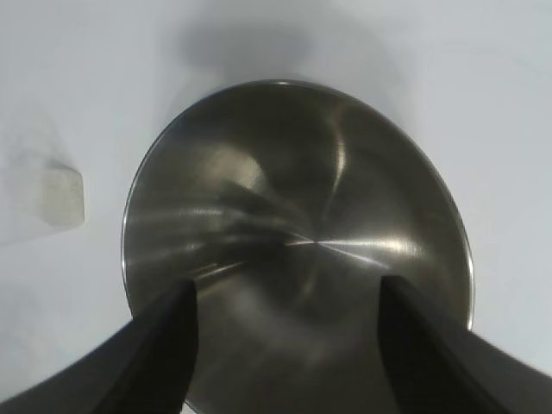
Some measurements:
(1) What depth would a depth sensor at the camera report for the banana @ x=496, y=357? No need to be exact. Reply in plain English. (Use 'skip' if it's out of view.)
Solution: skip
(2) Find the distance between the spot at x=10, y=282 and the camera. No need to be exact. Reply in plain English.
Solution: The spot at x=10, y=282 sits 14 inches from the camera.
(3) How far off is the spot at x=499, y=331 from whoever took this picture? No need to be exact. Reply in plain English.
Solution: Measured from the camera, the spot at x=499, y=331 is 11 inches away.
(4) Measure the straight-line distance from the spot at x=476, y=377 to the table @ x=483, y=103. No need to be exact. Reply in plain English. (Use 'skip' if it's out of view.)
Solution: The straight-line distance between the spot at x=476, y=377 and the table @ x=483, y=103 is 10 inches.
